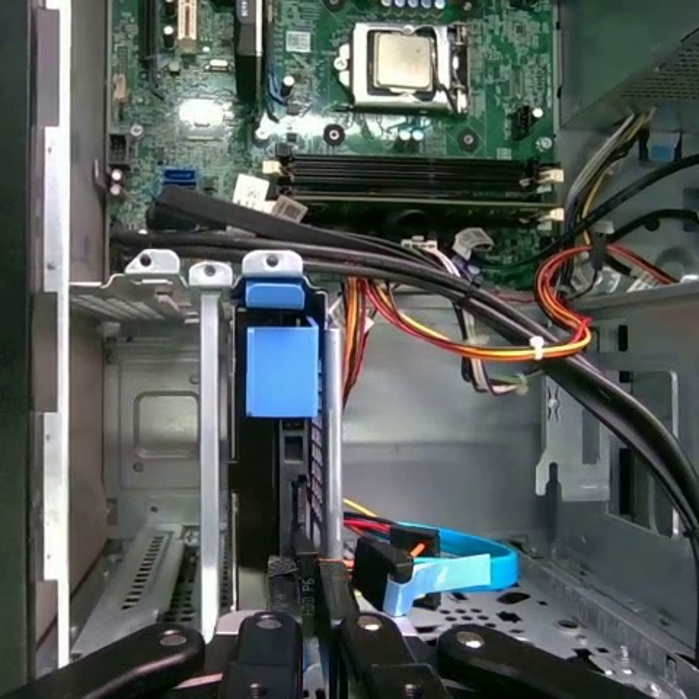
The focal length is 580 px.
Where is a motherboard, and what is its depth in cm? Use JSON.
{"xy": [398, 117], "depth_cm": 31.3}
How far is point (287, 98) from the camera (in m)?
0.309
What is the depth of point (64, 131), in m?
0.155
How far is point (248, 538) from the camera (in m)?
0.169
